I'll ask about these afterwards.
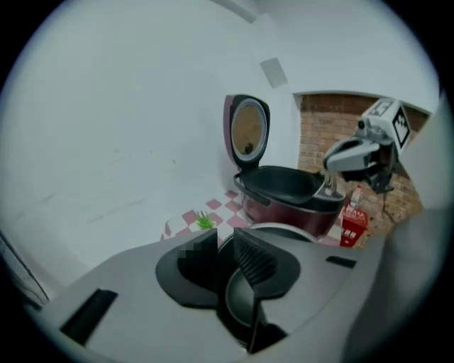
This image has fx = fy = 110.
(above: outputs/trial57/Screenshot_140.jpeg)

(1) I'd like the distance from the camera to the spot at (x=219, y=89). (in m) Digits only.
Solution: 0.435
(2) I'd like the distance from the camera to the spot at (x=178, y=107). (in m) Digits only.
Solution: 0.355
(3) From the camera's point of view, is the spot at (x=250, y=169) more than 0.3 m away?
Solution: yes
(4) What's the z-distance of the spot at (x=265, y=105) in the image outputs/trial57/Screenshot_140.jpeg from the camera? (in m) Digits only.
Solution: 0.372
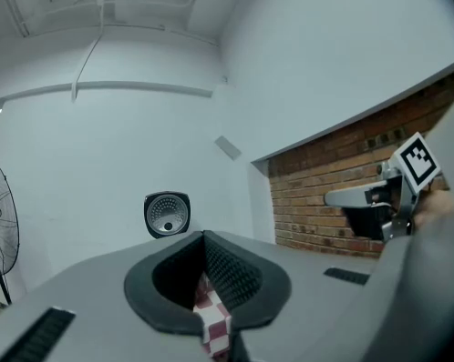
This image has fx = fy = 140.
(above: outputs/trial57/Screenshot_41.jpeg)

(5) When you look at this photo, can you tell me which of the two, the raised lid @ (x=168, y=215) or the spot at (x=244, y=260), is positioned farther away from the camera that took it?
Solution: raised lid @ (x=168, y=215)
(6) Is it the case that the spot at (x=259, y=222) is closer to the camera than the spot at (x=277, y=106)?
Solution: no
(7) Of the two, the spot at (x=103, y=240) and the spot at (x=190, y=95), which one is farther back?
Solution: spot at (x=190, y=95)
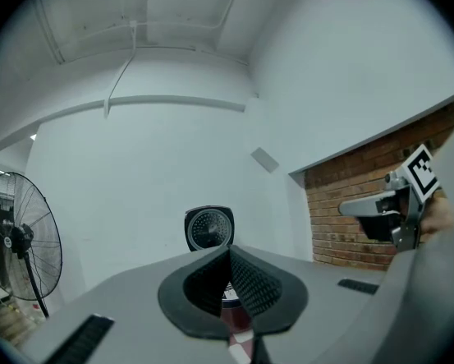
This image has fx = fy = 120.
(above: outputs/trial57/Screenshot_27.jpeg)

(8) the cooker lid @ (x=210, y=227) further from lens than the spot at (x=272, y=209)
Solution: no
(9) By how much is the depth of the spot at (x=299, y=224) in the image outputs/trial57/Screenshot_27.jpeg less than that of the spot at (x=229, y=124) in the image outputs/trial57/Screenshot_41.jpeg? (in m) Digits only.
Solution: 0.210
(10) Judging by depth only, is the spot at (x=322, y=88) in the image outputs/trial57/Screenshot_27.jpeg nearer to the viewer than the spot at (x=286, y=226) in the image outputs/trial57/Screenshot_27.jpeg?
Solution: yes
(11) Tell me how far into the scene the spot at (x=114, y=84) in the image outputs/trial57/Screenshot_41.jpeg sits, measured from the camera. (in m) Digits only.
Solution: 0.714
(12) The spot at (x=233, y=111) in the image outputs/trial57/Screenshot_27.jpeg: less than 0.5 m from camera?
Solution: no
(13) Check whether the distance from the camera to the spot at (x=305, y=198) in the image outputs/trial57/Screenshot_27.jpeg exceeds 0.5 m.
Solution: yes
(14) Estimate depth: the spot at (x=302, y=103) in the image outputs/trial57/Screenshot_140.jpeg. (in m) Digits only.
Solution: 0.705
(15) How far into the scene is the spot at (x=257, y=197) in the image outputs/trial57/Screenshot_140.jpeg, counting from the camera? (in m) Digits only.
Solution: 0.301
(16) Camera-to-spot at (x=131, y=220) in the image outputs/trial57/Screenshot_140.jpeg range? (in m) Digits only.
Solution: 0.336
